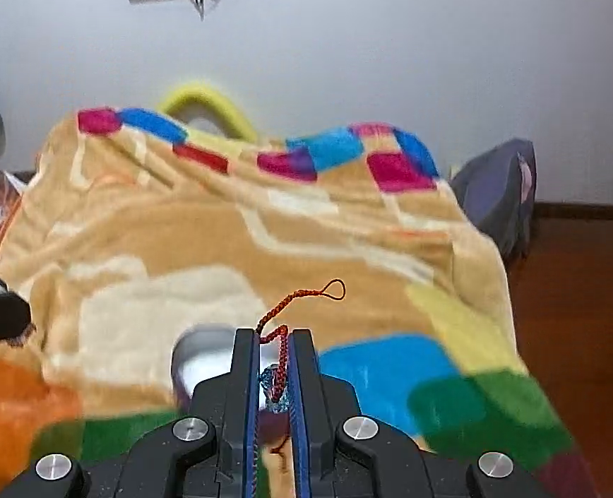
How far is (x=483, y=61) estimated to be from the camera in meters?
1.357

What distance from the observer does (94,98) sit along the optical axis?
4.730 feet

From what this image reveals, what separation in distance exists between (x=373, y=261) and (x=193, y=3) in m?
1.246

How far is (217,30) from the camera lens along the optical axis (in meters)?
1.326

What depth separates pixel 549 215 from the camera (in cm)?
170.9

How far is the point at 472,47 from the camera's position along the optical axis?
1335 millimetres

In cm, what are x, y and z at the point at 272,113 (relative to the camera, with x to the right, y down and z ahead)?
(-11.6, -47.7, 148.6)

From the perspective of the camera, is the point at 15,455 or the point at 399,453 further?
the point at 15,455

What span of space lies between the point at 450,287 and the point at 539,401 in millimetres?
241

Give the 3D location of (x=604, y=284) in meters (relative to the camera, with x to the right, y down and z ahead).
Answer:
(1.103, 0.136, 1.328)

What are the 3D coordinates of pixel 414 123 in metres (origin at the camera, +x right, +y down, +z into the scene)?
(0.394, -0.447, 1.496)

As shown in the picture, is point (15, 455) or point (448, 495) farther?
point (15, 455)

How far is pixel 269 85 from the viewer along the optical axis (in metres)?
1.433

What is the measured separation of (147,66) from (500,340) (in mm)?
1458

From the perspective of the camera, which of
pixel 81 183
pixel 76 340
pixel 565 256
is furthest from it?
pixel 565 256

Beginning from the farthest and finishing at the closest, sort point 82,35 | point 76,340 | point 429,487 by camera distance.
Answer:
point 82,35 → point 76,340 → point 429,487

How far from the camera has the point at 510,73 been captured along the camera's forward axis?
1.376 meters

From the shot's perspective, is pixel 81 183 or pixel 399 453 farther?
pixel 81 183

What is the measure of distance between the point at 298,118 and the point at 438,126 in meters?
0.513

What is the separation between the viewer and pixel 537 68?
1358 mm

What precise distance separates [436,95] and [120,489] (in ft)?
5.173

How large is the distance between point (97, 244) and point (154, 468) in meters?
0.430

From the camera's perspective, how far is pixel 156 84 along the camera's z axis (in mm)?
1423
